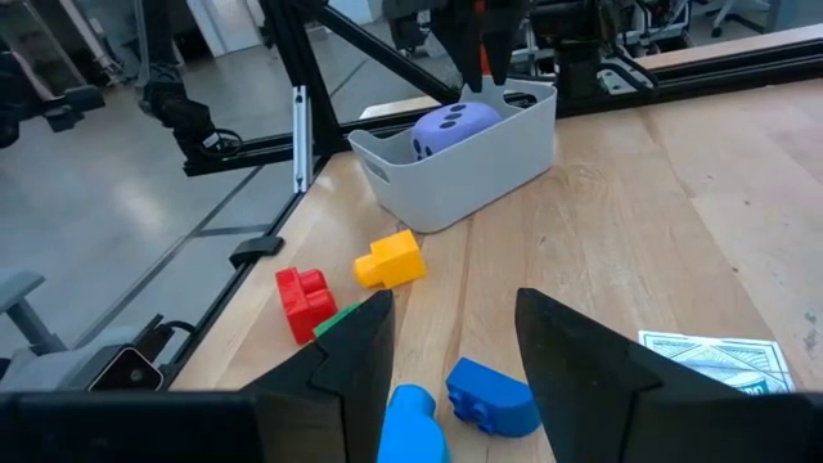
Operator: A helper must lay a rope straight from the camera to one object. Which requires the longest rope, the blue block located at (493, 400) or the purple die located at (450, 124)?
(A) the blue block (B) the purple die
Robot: (B) the purple die
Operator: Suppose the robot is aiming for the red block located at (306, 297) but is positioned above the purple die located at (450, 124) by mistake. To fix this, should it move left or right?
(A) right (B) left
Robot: (B) left
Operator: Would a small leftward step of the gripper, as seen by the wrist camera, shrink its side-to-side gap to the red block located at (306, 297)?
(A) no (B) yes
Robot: (B) yes
